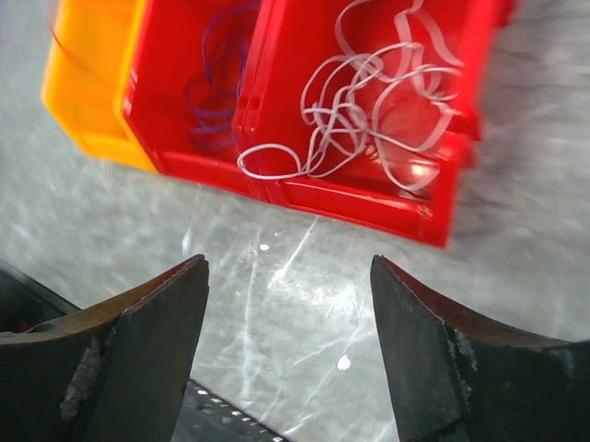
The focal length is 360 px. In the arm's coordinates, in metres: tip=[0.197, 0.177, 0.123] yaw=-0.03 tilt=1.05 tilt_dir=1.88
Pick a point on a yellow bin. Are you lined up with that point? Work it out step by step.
Yellow bin: pixel (97, 32)
Going straight down, the gripper lands at: (380, 258)
Offset right in the picture ~ -0.262 m
Offset up in the picture ~ 0.218 m
Picture right, in the arm's axes = (cos(yaw), sin(yaw)) = (cos(-0.03), sin(-0.03)) = (1.000, -0.030)
Picture up, in the arm's axes = (-sin(yaw), cos(yaw)) = (0.030, 1.000)
Move = offset right * picture right + offset up * picture up = -0.262 * (1.000, -0.030) + 0.218 * (0.030, 1.000) = (-0.255, 0.226) m
Target = tip + move = (0.197, 0.177) + (-0.255, 0.226) = (-0.058, 0.403) m
Distance to move = sqrt((-0.255)**2 + 0.226**2) = 0.341 m
Lined up (within 0.02 m)? 0.341 >= 0.02, so no
